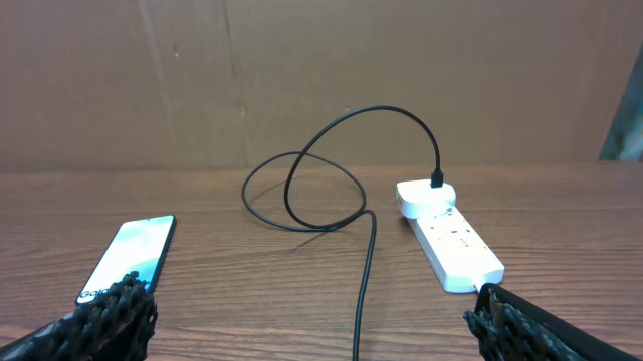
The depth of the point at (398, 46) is 537 mm.
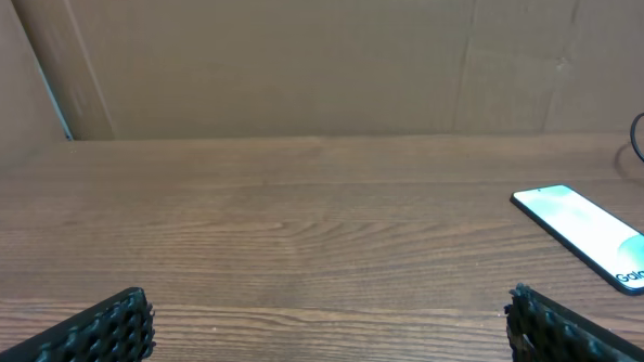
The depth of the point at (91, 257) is 372 mm.
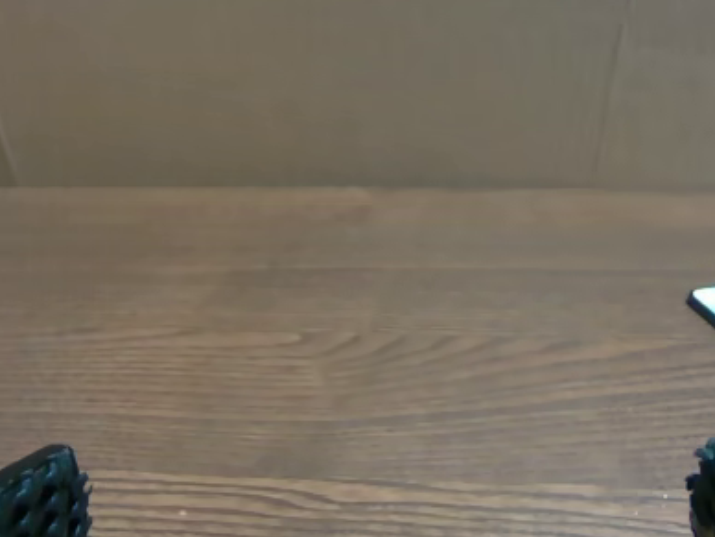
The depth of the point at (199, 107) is 626 mm.
